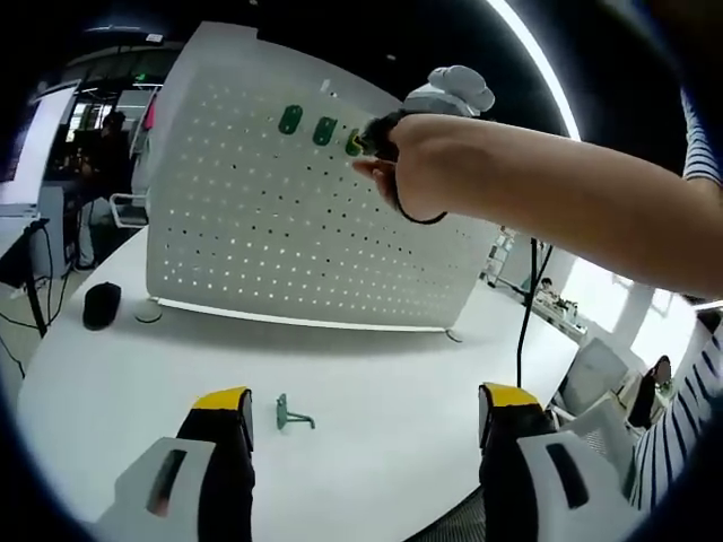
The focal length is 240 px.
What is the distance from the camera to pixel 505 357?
23.35 inches

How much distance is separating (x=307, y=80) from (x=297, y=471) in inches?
124.20

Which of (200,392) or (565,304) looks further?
(565,304)

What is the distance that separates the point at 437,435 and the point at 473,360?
29.6 cm

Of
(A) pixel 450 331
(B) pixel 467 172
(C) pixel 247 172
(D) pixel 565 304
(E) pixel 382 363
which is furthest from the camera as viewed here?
(D) pixel 565 304

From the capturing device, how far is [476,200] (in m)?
0.104

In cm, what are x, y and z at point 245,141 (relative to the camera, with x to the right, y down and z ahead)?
(-15.6, -18.1, 25.3)

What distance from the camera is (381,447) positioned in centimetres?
22.9

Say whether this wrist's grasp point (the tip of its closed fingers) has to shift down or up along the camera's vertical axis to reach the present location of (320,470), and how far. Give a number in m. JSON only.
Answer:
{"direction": "down", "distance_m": 0.141}

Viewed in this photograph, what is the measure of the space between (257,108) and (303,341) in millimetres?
359

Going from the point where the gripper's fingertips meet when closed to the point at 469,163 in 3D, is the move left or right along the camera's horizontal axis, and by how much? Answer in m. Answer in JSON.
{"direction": "right", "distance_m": 0.054}

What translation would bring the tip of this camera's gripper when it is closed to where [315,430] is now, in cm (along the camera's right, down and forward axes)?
(-5.1, 12.1, 10.2)

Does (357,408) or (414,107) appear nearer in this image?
(414,107)

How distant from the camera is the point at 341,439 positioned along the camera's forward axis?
0.741 ft

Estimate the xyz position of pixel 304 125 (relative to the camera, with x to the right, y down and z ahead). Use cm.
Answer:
(-8.1, -21.0, 27.5)

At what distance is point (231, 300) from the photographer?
342 mm

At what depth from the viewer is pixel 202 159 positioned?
0.236m

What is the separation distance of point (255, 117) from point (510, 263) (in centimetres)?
513.6

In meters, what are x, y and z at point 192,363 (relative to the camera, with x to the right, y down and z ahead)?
(-0.214, 0.107, 0.230)

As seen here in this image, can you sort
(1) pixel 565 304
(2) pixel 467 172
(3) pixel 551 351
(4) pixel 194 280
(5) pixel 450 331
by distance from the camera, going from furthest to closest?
(1) pixel 565 304, (3) pixel 551 351, (5) pixel 450 331, (4) pixel 194 280, (2) pixel 467 172

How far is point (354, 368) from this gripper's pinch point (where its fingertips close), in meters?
0.252

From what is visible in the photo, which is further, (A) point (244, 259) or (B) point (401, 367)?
(B) point (401, 367)

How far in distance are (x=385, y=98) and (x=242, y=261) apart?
321.5 centimetres

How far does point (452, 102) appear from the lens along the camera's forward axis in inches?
5.79

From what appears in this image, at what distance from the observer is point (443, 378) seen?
40.7cm

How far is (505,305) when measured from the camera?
4.487ft

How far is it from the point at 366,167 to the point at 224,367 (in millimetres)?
286
